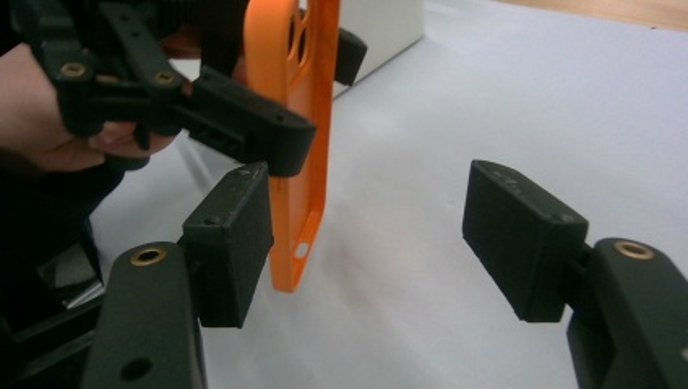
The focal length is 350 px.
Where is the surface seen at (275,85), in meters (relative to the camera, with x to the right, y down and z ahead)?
(-0.023, -0.038, 0.121)

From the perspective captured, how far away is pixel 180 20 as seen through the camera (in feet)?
0.510

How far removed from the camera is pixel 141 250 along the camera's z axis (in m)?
0.071

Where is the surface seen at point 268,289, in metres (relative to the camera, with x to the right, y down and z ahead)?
(-0.052, 0.067, 0.250)

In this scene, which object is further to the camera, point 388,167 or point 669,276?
point 388,167

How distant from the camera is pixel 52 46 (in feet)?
0.347

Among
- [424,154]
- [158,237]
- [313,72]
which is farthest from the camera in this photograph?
[158,237]

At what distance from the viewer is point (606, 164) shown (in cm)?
23.6

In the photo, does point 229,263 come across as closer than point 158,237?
Yes

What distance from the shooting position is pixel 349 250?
0.824 ft

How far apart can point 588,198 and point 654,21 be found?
254 millimetres

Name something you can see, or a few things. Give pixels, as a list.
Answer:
- case [305,205]

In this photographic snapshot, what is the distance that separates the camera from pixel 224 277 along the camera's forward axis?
0.074m

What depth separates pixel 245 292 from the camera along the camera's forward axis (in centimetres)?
8.1

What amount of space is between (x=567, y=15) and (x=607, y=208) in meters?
0.242

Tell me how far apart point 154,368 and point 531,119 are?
0.304 metres

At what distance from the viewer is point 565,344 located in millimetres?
179

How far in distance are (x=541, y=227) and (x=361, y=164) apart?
0.764 feet
